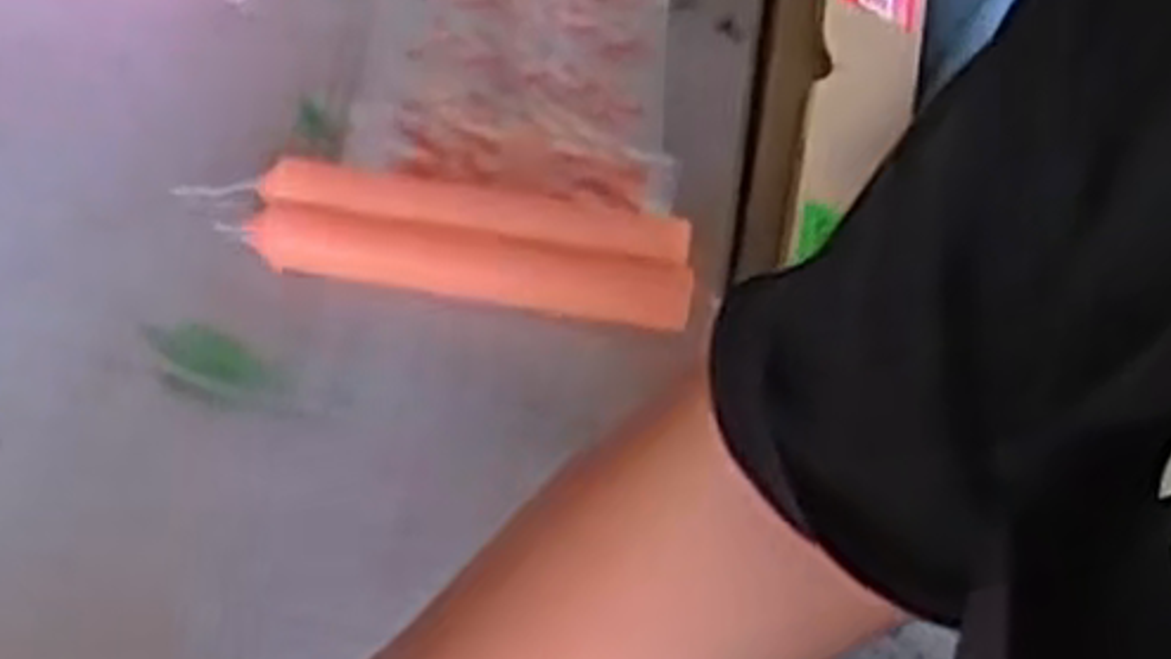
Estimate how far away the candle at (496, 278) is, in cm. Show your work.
Edges: (243, 233), (692, 305)
Physical span: about 20.7 cm
Span in pixels = sqrt((692 - 243)^2 + (305 - 233)^2) = 455 px
Focal length: about 1750 px
Depth = focal length * physical span / span in pixels = 1750 * 20.7 / 455 = 79.6 cm
